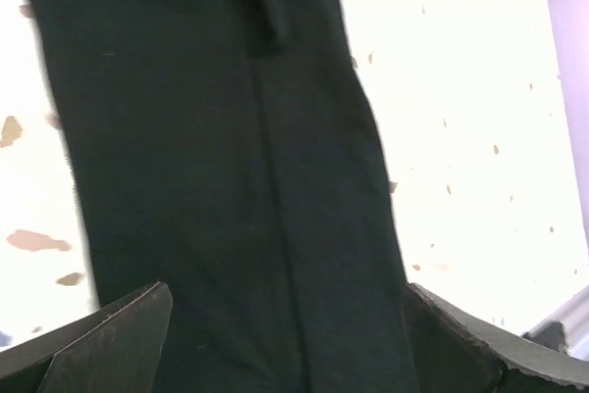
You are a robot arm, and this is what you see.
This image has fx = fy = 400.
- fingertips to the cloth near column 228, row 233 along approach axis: 9.7 centimetres.
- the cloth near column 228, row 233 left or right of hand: Left.
